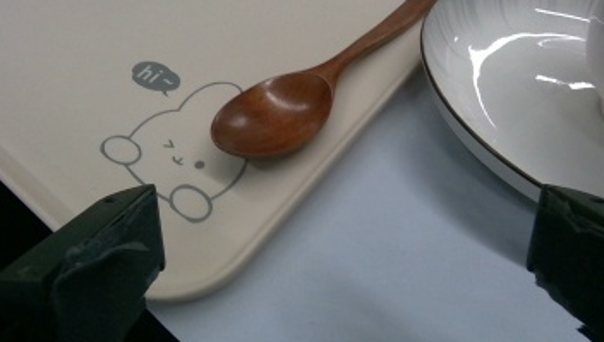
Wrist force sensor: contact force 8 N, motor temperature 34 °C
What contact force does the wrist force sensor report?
The reported contact force is 8 N.
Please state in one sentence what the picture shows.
The picture shows a brown wooden spoon resting on a beige tray, with a glossy white dish to the right.
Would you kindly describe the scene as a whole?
A beige tray printed with a winking cartoon animal face and a small speech bubble lies on a pale surface, and a brown wooden spoon rests on it. A shiny white dish with a dark rim is partly visible on the right. Dark gripper jaws appear at the lower left and right edges.
Distance of the point near [174, 153] from the lens, in inches? A rough figure will do. Leave out the unit.
7
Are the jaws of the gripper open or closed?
The jaws of the gripper are open.
